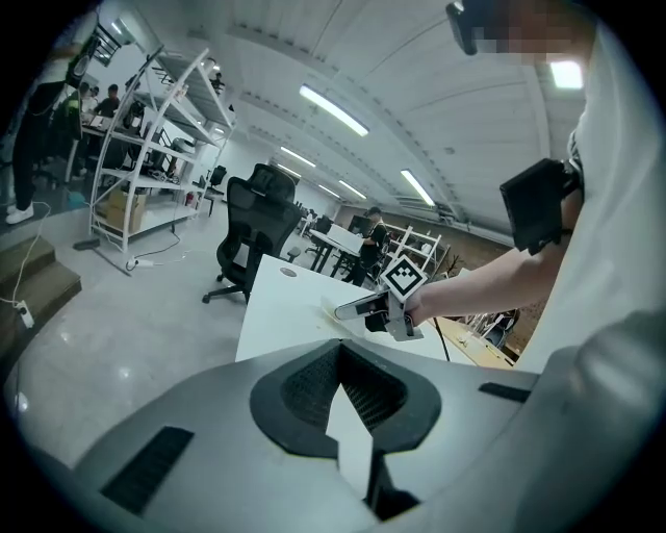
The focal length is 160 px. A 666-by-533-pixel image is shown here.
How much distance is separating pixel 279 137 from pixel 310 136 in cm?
184.8

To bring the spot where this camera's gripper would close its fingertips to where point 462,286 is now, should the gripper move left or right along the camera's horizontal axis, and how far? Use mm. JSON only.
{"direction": "right", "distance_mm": 208}

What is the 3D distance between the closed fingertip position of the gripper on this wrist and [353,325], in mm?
276

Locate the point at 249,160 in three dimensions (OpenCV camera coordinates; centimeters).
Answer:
(-315.6, -372.8, 468.0)

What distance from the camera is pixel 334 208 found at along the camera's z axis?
581.1 cm

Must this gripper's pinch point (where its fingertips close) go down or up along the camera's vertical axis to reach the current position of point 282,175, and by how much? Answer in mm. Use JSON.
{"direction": "up", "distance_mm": 548}

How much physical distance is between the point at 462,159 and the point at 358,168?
2.594 meters

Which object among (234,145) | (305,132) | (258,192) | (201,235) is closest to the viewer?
(258,192)

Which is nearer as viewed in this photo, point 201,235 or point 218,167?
point 201,235

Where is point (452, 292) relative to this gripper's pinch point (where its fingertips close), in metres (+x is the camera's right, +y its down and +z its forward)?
(0.194, -0.004, 0.127)

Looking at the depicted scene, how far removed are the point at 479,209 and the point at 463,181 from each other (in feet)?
3.112

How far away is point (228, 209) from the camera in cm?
86.3

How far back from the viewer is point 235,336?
958 millimetres

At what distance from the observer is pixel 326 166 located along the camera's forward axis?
16.056 ft

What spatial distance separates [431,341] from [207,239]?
2839 millimetres

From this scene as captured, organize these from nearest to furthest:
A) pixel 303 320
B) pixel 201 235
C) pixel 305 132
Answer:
pixel 303 320 < pixel 201 235 < pixel 305 132

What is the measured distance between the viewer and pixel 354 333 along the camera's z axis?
0.352 meters

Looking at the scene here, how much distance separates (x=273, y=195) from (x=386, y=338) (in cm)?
84.6

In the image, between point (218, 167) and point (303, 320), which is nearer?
point (303, 320)

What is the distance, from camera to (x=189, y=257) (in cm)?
141.5

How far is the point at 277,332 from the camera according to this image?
0.799ft

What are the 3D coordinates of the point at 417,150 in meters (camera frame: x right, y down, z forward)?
(1.367, -1.904, 2.135)

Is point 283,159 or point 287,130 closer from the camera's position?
point 287,130

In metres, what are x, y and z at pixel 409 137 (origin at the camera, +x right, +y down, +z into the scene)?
(1.174, -2.022, 1.996)

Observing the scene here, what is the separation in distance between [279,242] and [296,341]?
0.805 metres

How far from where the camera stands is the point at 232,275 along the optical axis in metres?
0.973

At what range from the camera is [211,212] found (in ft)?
10.470
